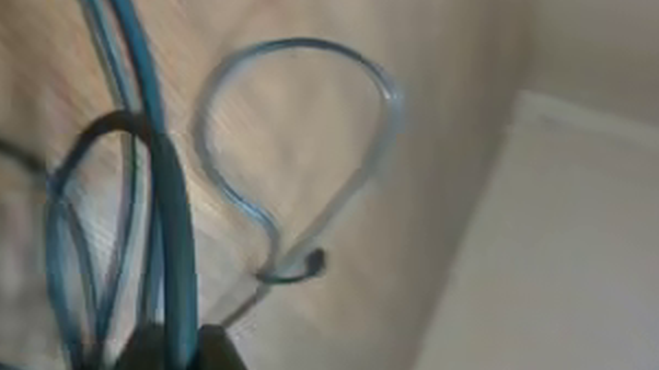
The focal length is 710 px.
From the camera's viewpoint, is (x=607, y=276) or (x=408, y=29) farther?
(x=607, y=276)

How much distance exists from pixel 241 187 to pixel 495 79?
48.2 cm

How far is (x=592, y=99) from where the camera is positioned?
902 millimetres

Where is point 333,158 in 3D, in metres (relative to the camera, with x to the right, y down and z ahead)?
(0.001, -0.015, 0.389)

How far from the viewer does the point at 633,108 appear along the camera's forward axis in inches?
34.76

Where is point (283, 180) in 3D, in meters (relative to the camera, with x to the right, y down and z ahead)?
(-0.023, -0.002, 0.337)

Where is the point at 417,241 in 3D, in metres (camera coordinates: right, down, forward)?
(0.071, 0.047, 0.643)

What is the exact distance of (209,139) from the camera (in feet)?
0.857

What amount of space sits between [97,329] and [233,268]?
0.308ft

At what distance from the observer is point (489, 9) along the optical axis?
610mm

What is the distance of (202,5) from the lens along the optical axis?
0.227 meters

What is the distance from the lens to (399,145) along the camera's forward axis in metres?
0.497

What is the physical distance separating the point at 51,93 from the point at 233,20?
3.47 inches

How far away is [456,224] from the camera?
0.793m

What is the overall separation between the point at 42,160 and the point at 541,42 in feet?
2.386

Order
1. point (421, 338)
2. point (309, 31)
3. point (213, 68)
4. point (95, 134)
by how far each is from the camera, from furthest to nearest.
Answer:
1. point (421, 338)
2. point (309, 31)
3. point (213, 68)
4. point (95, 134)

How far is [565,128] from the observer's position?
0.917m

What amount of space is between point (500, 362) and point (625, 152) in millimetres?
283

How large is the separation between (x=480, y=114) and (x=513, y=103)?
0.169m

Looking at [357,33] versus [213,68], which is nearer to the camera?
[213,68]

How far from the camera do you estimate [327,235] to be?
1.376 feet

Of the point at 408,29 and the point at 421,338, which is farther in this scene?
the point at 421,338

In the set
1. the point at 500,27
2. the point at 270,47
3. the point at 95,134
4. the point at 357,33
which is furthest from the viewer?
the point at 500,27
